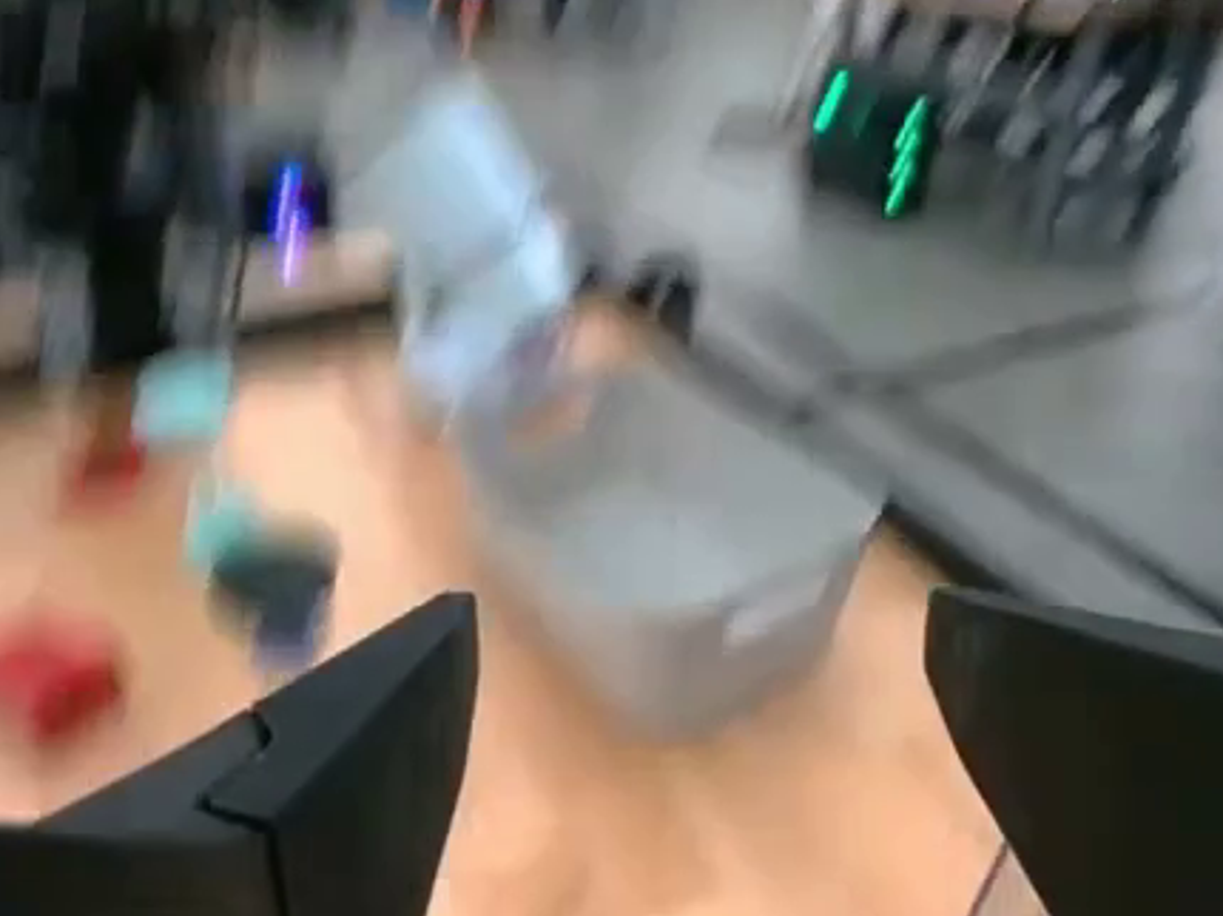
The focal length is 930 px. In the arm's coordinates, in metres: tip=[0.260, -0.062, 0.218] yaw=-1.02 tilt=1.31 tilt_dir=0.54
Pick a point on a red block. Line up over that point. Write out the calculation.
Red block: at (41, 681)
Spot straight below the gripper: below the picture
Gap right in the picture ~ -0.250 m
Gap up in the picture ~ 0.185 m
Picture right, in the arm's axes = (cos(yaw), sin(yaw)) = (cos(-1.02), sin(-1.02)) = (0.523, -0.852)
Picture up, in the arm's axes = (-sin(yaw), cos(yaw)) = (0.852, 0.523)
Move = gap right * picture right + gap up * picture up = -0.250 * (0.523, -0.852) + 0.185 * (0.852, 0.523) = (0.027, 0.310) m
Target = tip + move = (0.260, -0.062) + (0.027, 0.310) = (0.287, 0.248) m
Length of the move = sqrt(0.027**2 + 0.310**2) = 0.311 m
Lined up before moving (within 0.02 m)? 0.311 >= 0.02, so no
